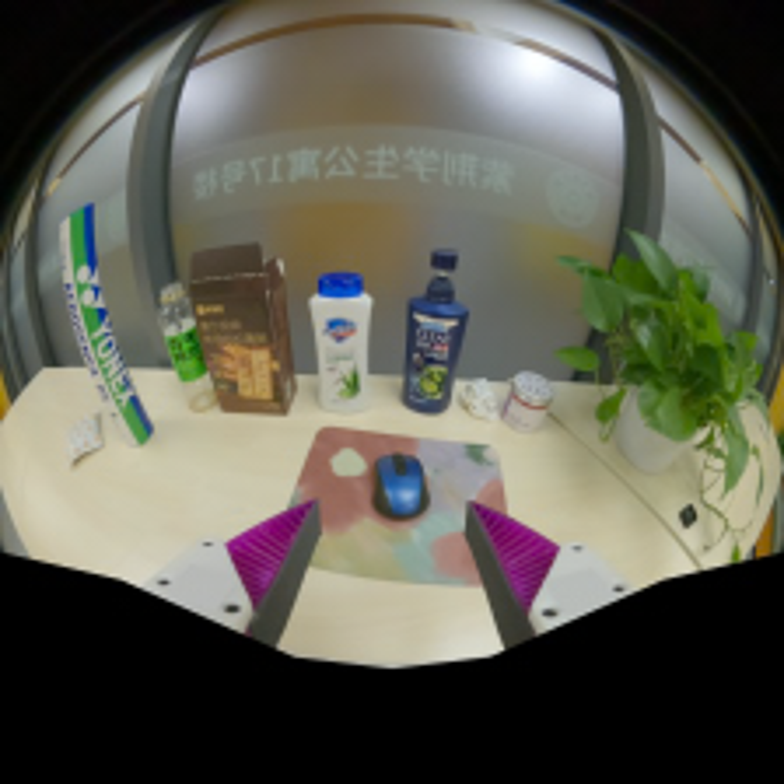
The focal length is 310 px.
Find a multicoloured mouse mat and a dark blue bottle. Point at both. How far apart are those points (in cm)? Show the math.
Multicoloured mouse mat: pixel (355, 470), depth ≈ 37.4 cm
Dark blue bottle: pixel (435, 334), depth ≈ 38.4 cm
Gap in the image plane ≈ 20.0 cm
Depth gap = 38.4 − 37.4 = 1.0 cm
Distance = √(gap in the image plane² + depth gap²) = √(20.0² + 1.0²) = 20.0 cm
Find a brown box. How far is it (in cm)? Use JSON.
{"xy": [243, 334], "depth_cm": 35.9}
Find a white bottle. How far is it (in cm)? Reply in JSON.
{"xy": [341, 337], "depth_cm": 38.2}
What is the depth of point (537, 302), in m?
0.550
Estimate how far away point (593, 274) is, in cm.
35.4
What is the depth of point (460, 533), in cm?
31.0
